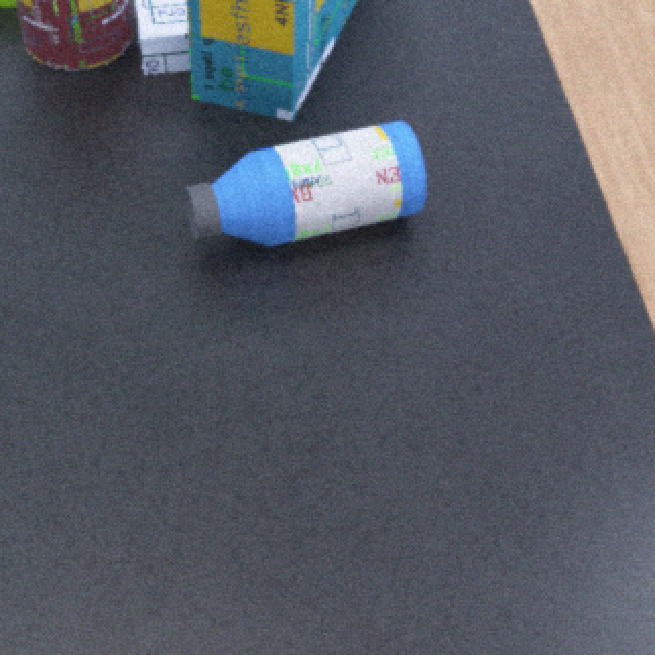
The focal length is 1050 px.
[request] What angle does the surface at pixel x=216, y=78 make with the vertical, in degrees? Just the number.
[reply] 0
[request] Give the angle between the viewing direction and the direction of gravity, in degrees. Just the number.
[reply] 39
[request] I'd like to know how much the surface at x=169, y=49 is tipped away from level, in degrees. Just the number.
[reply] 90
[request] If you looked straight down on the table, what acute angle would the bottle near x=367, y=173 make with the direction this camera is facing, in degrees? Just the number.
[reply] 68
